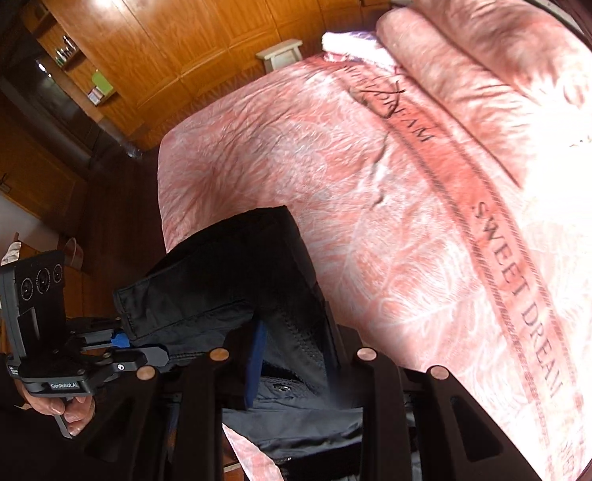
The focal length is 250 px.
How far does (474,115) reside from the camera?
36.8cm

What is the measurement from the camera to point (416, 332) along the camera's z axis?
1.038 ft

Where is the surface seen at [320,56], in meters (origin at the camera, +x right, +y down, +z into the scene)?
(0.095, -0.699, 0.725)

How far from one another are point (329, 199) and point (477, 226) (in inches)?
11.09

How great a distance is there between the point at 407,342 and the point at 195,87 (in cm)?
193.4

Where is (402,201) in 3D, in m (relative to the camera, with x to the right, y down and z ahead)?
(0.190, -0.070, 0.404)

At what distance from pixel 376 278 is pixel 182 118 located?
1900mm

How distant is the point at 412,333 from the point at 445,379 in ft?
0.98

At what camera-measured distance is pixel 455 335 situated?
29.4cm

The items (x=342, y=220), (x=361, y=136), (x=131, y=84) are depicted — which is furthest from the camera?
(x=131, y=84)

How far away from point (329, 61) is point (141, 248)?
142.2 cm

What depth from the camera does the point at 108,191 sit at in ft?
5.58

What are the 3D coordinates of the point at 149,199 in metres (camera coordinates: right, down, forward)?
(-1.016, -0.290, 1.454)

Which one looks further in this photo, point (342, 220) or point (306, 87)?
point (306, 87)

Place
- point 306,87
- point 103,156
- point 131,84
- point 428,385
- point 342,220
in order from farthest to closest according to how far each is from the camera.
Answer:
point 103,156 → point 131,84 → point 306,87 → point 342,220 → point 428,385

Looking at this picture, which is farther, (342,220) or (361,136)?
(361,136)

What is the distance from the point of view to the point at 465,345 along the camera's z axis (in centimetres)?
28.2

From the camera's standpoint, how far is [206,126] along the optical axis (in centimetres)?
66.5

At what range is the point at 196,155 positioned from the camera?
2.003ft

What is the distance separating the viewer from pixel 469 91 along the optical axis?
0.35m

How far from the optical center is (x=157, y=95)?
4.322ft

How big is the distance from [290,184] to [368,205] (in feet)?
0.53

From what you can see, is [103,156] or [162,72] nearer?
[162,72]
